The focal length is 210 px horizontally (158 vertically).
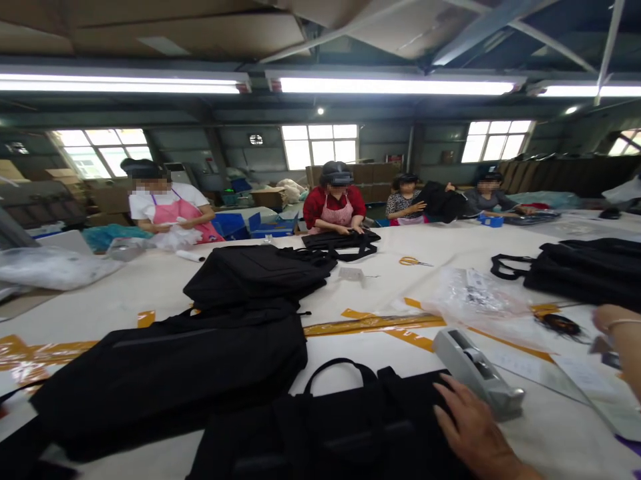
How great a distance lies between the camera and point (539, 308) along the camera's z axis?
724 millimetres

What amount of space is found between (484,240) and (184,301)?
187.3 cm

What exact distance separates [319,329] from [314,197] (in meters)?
1.109

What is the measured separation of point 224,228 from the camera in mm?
2926

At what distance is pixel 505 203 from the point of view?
2.092 metres

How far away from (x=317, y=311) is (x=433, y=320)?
1.358 feet

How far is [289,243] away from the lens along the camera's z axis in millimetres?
1534

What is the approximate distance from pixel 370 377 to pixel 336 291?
1.478ft

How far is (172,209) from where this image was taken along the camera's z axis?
1.595 meters

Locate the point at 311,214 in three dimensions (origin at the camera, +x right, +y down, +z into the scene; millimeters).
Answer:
(-61, -245, 1488)

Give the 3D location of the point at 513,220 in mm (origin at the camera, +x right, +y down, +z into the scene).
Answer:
(1750, -233, 1742)

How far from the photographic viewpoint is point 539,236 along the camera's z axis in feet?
4.719

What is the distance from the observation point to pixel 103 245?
11.540 feet

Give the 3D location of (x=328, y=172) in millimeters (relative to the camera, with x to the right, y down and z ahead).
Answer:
(50, -525, 1208)

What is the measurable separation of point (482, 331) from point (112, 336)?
3.753 feet

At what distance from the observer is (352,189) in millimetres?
1481

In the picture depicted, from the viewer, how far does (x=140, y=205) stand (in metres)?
1.651
